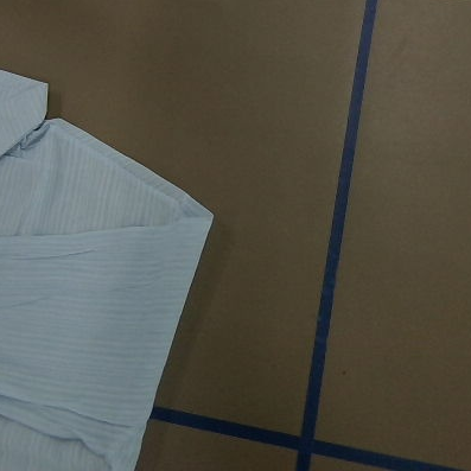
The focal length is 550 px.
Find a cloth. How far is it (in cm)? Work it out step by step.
Position in the image: (19, 260)
Endpoints: (24, 424), (26, 78)
Span in pixels = √((26 − 24)² + (424 − 78)²) = 346 px
Real span ≈ 30.6 cm
Distance = focal length × real span / span in pixels = 550 × 30.6 / 346 = 48.6 cm
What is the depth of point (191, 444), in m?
0.42
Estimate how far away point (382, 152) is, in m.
0.47
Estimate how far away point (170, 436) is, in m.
0.43
